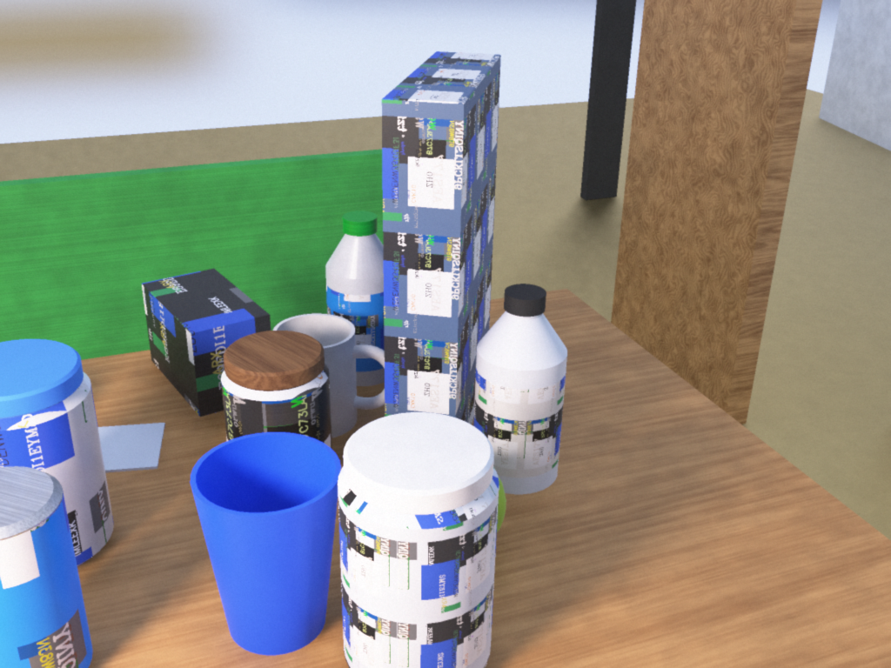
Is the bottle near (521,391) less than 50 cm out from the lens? nope
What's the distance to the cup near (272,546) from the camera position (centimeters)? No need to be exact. 52 cm
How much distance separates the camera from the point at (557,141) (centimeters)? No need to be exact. 495 cm
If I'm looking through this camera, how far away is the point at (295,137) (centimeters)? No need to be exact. 491 cm
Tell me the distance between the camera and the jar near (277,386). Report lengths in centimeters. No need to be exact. 68 cm
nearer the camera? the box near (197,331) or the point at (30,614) the point at (30,614)
